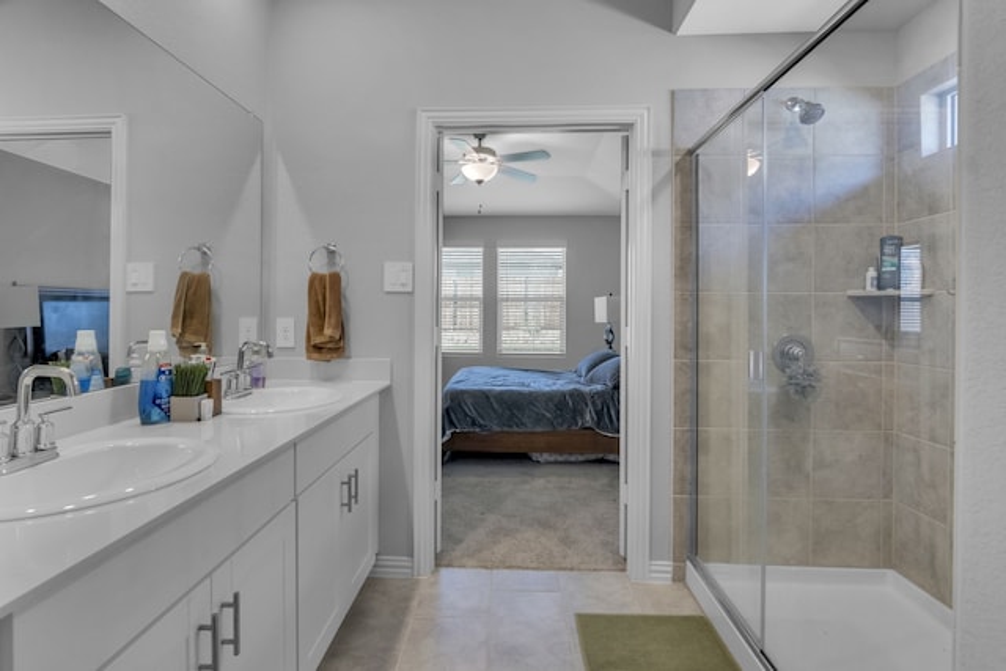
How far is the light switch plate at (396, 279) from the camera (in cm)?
235.2
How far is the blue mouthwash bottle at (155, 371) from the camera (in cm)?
152.8
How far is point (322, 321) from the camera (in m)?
2.322
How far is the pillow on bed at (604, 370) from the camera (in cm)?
440.6
